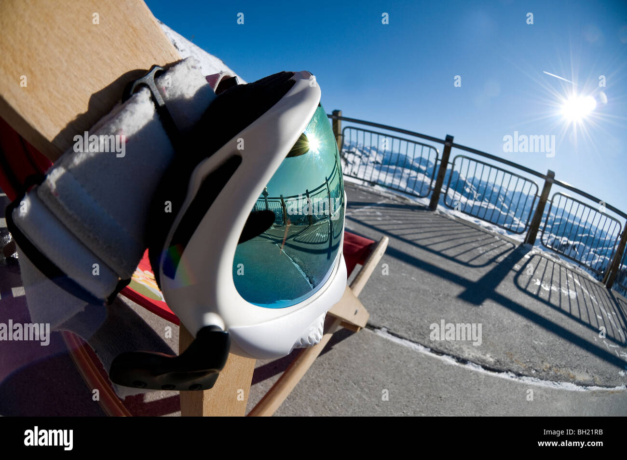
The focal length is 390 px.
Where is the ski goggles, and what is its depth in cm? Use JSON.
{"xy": [197, 219], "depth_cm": 22.5}
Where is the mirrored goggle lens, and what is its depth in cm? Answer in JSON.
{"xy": [293, 224], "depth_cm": 24.5}
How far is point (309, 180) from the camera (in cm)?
24.3
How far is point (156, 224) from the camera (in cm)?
23.9
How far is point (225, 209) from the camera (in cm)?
21.5
